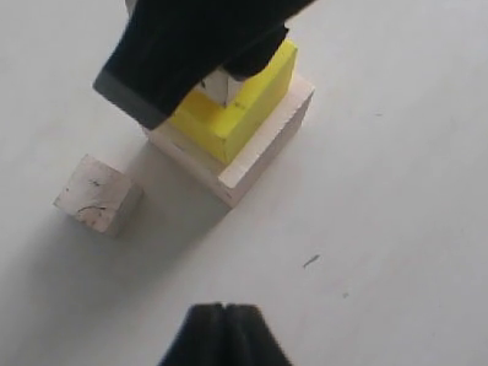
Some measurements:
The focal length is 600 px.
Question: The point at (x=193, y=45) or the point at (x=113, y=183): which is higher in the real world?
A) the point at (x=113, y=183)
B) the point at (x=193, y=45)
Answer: B

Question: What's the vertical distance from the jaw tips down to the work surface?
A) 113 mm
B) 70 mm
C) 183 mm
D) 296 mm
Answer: D

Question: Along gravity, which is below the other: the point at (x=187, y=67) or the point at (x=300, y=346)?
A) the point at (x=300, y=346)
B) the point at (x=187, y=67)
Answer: A

